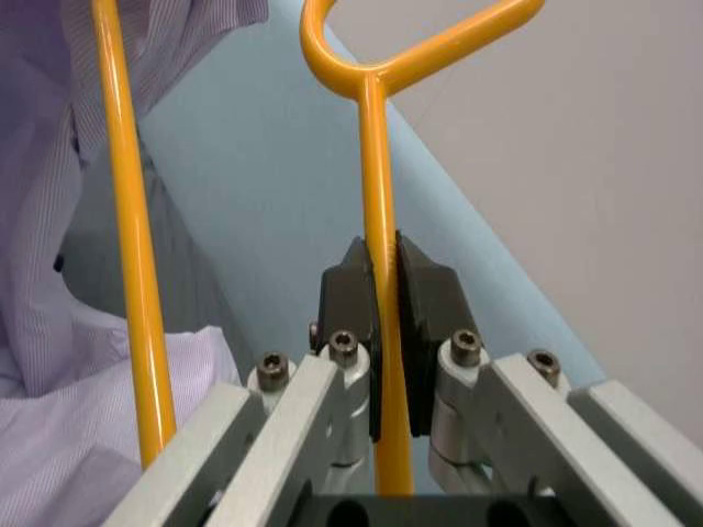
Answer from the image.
Which one's nearer, point (138, 260) or point (190, 247)?
Point (138, 260)
Does the camera see point (561, 115) from a shorter distance than point (405, 293)? Return a boolean.
False
Relative to the camera, is point (511, 143) farther off than point (472, 394)? Return a boolean.
True
Guess how far point (456, 101) is from the lens. No need to be exact. Write numbers in words.
Fifty-eight centimetres
how far apart point (472, 394) and point (561, 115)
No need to be exact. Write numbers in words.
Fifty-four centimetres
